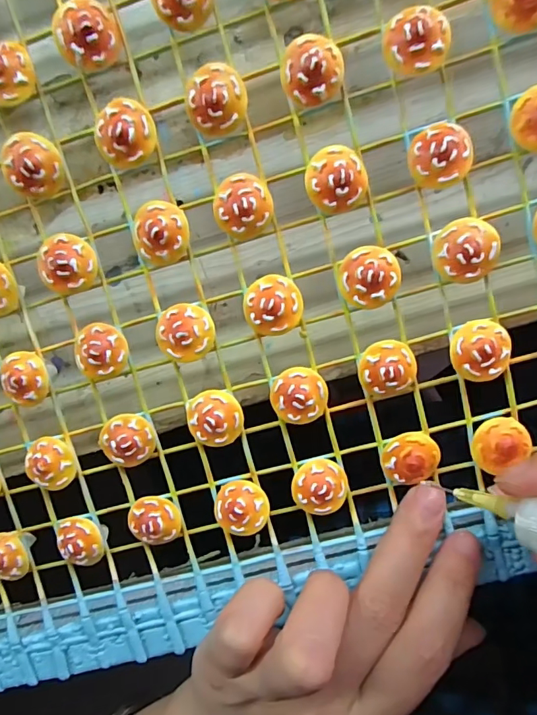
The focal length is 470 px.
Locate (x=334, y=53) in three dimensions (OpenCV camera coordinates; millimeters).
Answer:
(20, -93, 160)

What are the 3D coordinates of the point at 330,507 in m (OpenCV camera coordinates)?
(0.022, 0.054, 0.165)

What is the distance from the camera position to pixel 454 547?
15.7cm

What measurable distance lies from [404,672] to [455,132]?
171 millimetres

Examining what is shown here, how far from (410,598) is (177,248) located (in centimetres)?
14.0

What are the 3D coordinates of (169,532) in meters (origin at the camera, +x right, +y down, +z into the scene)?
(-0.037, 0.066, 0.167)

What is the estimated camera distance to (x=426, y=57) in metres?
0.158

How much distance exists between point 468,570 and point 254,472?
0.259 feet

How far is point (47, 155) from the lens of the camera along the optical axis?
0.163 m

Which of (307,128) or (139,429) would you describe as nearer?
(139,429)

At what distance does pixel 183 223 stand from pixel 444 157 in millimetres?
85

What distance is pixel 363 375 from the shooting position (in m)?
0.162

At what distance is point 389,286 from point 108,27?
0.402 feet

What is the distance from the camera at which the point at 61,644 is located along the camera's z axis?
0.566ft

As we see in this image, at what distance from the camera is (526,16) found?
0.157 metres

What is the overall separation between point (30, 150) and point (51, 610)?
16.9 centimetres

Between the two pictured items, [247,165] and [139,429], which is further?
[247,165]

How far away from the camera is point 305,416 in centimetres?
16.4

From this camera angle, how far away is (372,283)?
159 mm

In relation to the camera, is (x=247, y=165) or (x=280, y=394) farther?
(x=247, y=165)

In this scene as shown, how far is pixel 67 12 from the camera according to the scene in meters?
0.157
